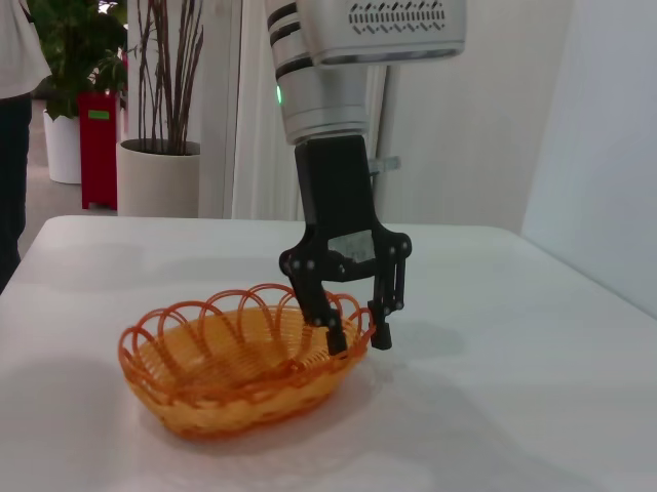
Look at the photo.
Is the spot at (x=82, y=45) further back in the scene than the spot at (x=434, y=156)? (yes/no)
Yes.
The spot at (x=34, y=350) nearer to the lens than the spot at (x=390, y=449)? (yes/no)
No.
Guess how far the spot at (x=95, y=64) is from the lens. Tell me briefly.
Its depth is about 2.681 m.
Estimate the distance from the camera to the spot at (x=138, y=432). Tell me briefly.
0.361 m or so.
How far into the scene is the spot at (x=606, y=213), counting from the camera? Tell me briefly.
It's 0.687 m away.
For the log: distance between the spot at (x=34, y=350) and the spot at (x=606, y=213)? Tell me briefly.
0.575 m
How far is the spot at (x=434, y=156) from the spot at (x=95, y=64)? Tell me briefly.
approx 1.951 m
